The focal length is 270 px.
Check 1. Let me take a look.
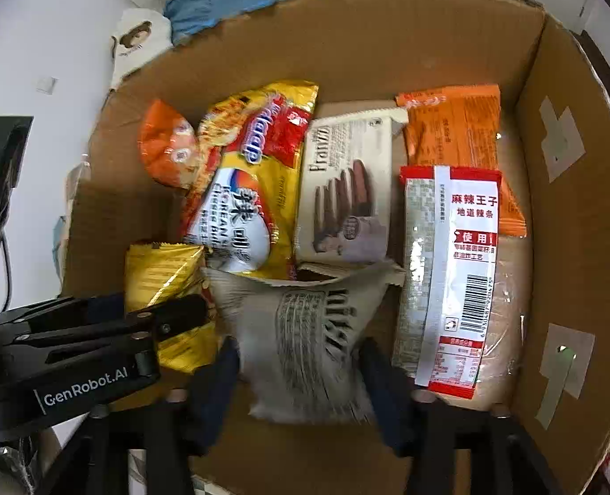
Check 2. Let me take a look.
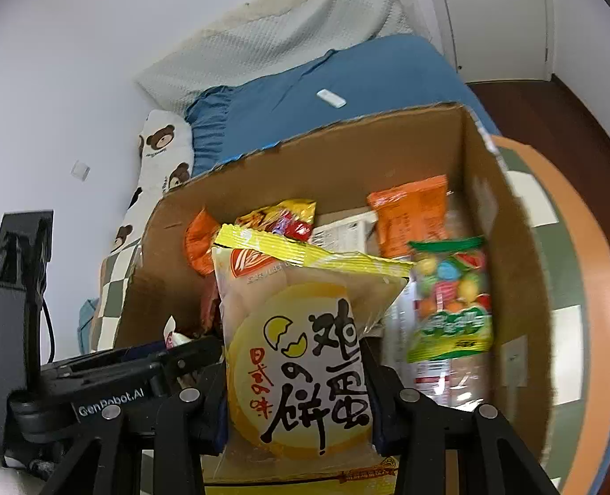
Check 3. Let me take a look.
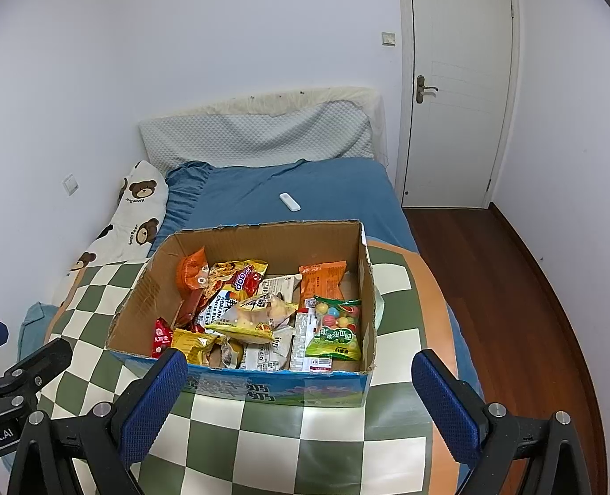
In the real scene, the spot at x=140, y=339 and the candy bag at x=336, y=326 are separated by 29cm, point to point.
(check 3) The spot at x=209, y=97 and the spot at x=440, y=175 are 167cm apart.
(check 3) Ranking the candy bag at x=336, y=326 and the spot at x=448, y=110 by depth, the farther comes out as the spot at x=448, y=110.
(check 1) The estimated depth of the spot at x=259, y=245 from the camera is 17cm.
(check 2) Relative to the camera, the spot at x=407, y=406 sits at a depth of 7cm.
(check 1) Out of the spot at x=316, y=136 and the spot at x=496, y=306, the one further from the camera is the spot at x=316, y=136.
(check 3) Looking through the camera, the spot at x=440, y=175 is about 182cm away.
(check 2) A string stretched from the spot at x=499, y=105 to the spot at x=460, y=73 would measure 32cm.
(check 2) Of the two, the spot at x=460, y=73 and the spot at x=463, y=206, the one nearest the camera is the spot at x=463, y=206.
